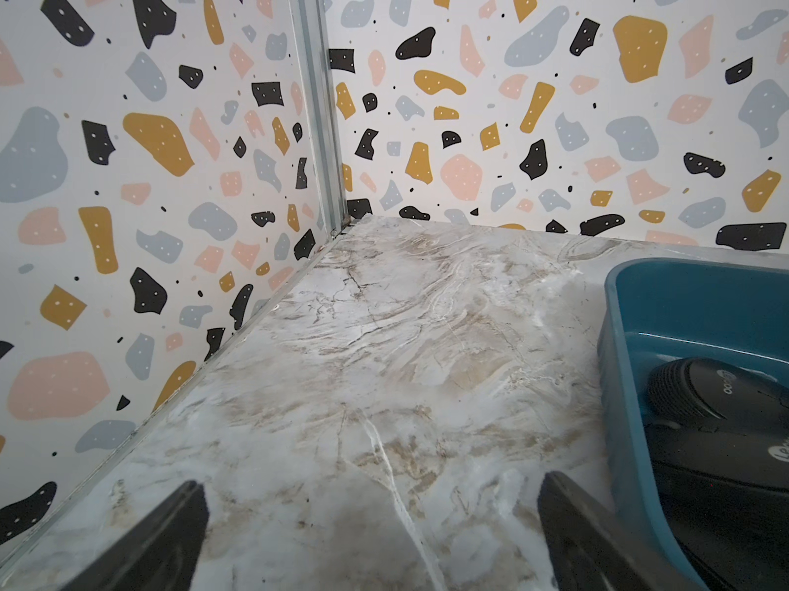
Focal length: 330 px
Moving forward 2 inches along where it's aimed, does the hand stay short of the black mouse located at <696, 386>?
A: Yes
B: No
A
what's the side-to-side gap from the fingers to the black mouse located at <696, 386>
A: 7.9 inches left
B: 7.9 inches right
B
How far should the hand move laterally to line up with the blue bin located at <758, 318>?
A: 10.8 inches left
B: 10.8 inches right
B
how much further does the gripper need to advance to be level with the blue bin
A: 5.5 inches
B: 2.9 inches
A
